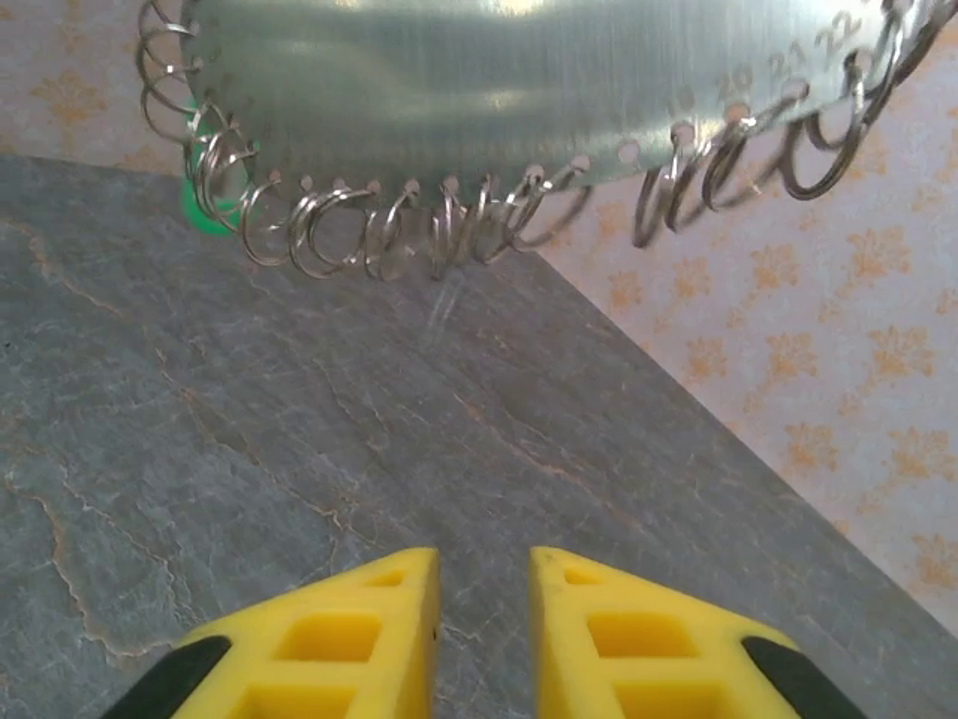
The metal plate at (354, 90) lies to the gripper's left.
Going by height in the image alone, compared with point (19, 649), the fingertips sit higher.
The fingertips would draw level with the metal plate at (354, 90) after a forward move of 7.5 cm.
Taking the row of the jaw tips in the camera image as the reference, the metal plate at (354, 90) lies above it.
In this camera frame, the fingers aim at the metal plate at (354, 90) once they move up.
